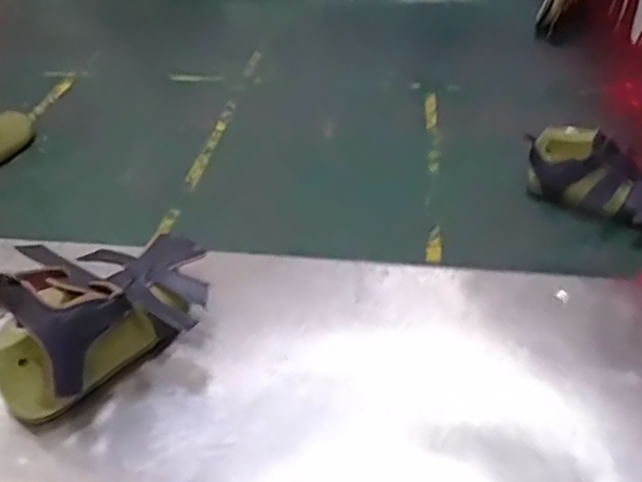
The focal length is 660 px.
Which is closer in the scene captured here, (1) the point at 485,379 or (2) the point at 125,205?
(1) the point at 485,379

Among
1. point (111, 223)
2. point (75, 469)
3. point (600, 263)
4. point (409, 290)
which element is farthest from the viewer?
point (111, 223)

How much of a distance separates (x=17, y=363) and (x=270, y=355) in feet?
0.596

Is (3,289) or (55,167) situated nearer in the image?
(3,289)

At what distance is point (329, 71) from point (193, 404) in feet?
2.404

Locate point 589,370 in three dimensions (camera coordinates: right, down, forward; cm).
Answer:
(19.8, 9.5, 48.1)

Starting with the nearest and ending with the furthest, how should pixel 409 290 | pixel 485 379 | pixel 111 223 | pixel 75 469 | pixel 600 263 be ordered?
pixel 75 469 → pixel 485 379 → pixel 409 290 → pixel 600 263 → pixel 111 223

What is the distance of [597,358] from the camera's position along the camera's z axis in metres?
0.488

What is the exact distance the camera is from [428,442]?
443mm

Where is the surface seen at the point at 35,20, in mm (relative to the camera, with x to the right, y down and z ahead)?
(-593, -459, 1382)

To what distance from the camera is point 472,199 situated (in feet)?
2.236

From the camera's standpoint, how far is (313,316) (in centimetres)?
55.1

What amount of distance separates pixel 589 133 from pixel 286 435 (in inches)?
16.80

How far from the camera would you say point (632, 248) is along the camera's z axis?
2.034ft

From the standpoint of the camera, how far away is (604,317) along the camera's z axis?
0.525m

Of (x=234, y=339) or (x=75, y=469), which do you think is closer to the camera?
(x=75, y=469)

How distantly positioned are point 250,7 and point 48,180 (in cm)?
67.9

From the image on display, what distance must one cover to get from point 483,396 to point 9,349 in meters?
0.324

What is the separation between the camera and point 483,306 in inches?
21.27

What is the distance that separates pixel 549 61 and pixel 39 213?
787mm

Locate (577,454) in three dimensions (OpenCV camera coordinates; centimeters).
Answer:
(16.8, 14.0, 42.6)

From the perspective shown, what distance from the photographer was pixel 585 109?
95.2 centimetres

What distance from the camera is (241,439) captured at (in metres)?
0.456
